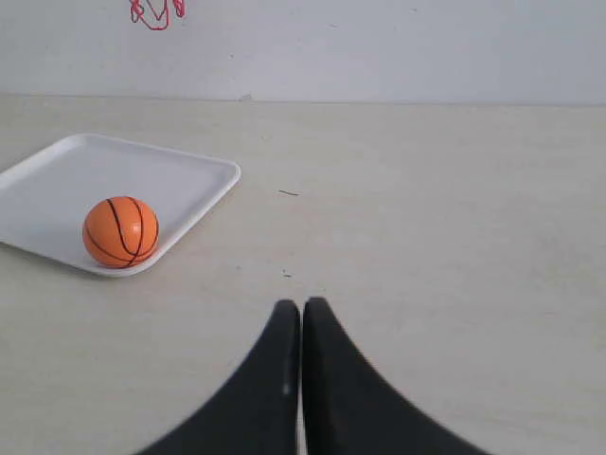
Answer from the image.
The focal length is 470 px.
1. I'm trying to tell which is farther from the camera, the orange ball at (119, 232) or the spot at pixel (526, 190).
The spot at pixel (526, 190) is further.
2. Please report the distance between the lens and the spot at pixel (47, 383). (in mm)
It's 314mm away.
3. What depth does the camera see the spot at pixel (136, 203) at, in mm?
I'd say 385mm.
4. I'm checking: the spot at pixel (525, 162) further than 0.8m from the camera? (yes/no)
no
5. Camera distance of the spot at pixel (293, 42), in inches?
Close to 25.0in.
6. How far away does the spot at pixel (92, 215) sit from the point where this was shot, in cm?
About 37.6cm from the camera.
